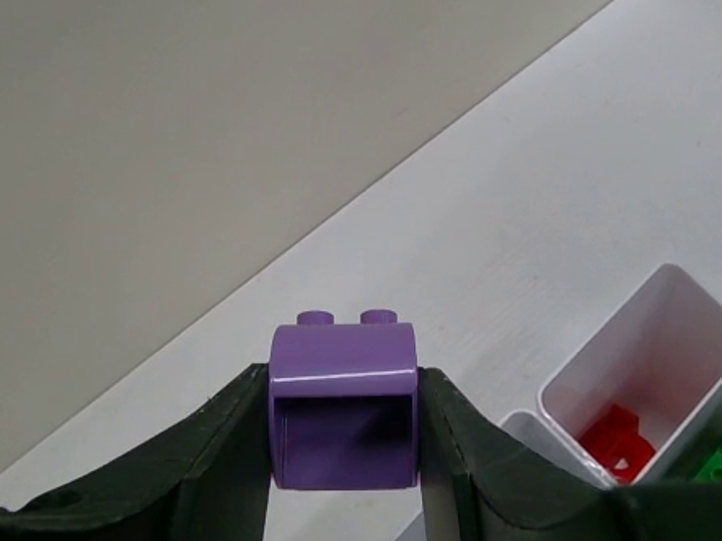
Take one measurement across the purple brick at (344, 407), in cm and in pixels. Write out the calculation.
Actual span ≈ 3.7 cm
Edges: (344, 323), (344, 489)
Span in pixels = 489 − 323 = 166 px
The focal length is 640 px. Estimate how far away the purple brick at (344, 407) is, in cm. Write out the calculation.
Depth = focal length × actual span / span in pixels = 640 × 3.7 / 166 = 14.3 cm
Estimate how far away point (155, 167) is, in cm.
38.4
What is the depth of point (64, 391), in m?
0.44
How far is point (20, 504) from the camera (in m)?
0.43
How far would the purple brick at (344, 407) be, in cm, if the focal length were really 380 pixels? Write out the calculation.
Depth = focal length × actual span / span in pixels = 380 × 3.7 / 166 = 8.5 cm
